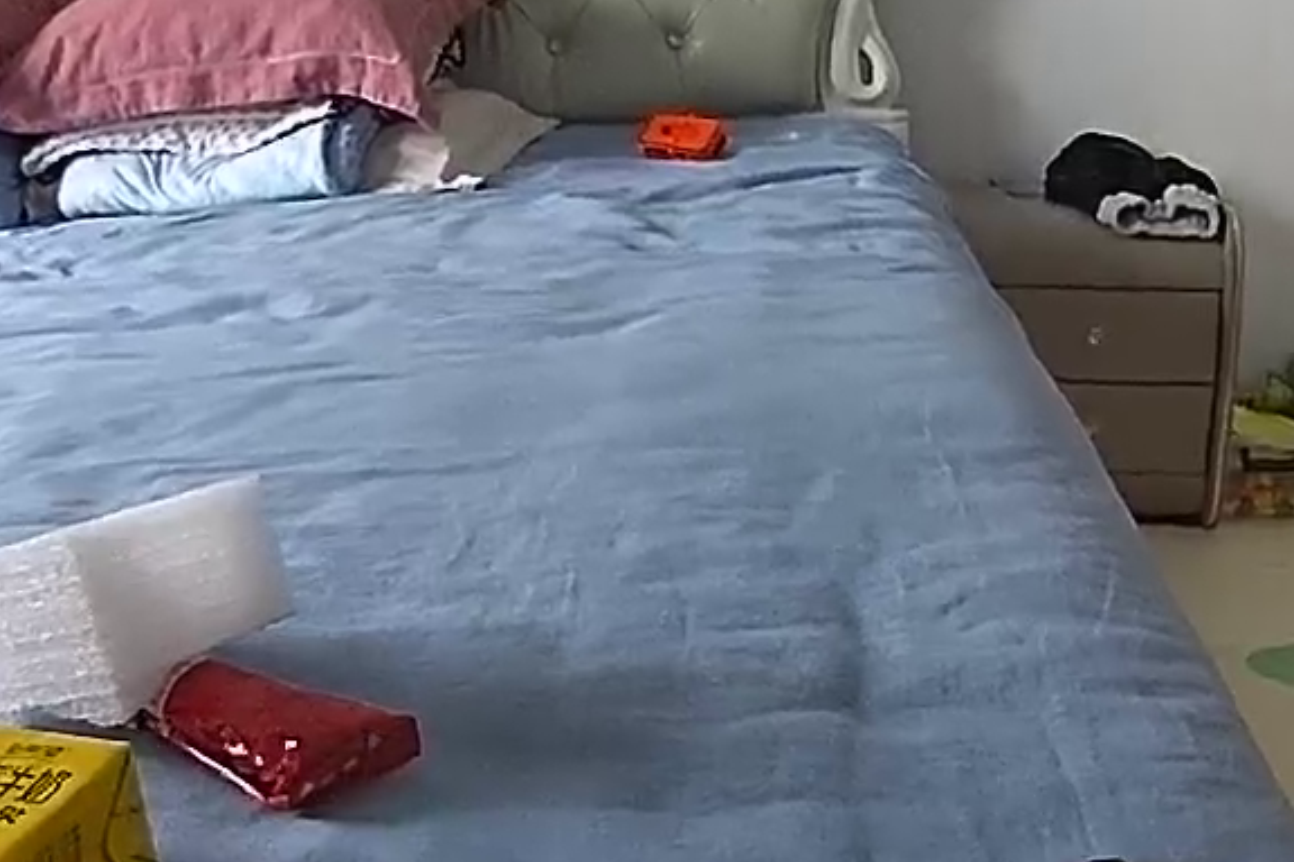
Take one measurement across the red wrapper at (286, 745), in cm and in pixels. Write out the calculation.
Actual span ~ 7.0 cm
Edges: (151, 706), (382, 773)
Span in the image = sqrt((382 - 151)**2 + (773 - 706)**2) = 241 px
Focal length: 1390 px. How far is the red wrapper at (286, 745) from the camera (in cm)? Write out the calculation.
Depth = focal length * actual span / span in the image = 1390 * 7.0 / 241 = 40.4 cm
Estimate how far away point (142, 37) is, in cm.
166.9
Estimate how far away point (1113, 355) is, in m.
1.70
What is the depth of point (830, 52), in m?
1.90
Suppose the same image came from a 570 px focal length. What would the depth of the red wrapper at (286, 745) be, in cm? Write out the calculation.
Depth = focal length * actual span / span in the image = 570 * 7.0 / 241 = 16.6 cm
